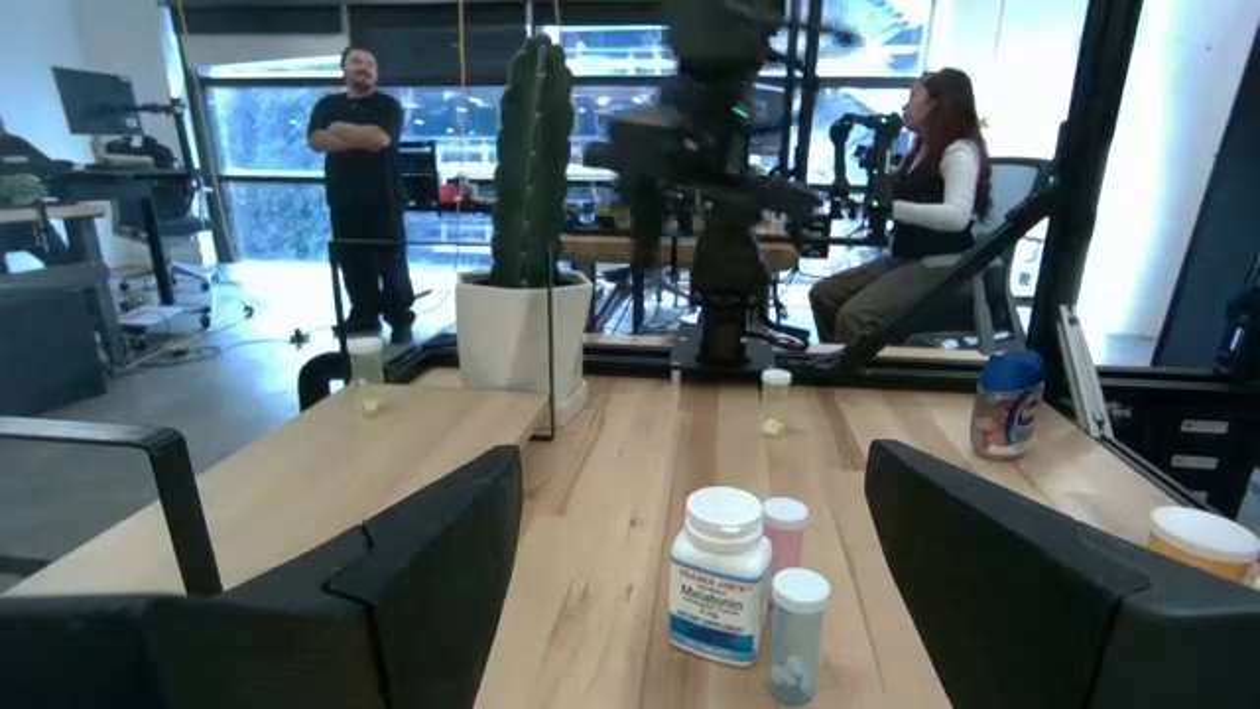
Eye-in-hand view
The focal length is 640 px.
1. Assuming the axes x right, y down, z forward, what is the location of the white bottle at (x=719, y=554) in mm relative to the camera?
(41, 95, 314)
